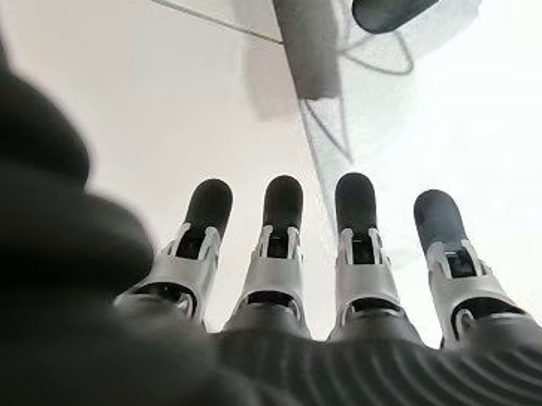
depth check: point (203, 232) beyond point (402, 164)? Answer yes or no.
No
depth check: point (276, 69) beyond point (493, 314)? Answer yes or no.
Yes
depth check: point (354, 44) beyond point (241, 139)? Answer yes or no.
Yes
How far into the scene is point (365, 64), counting from the camera? Roughly is fine.
About 52 cm
Measure the straight-line distance from point (241, 139) to point (276, 69). Roughly is fine.
About 14 cm
Could you tell me how far apart point (493, 314) and point (203, 232) really are? Roughly is fine.
About 7 cm
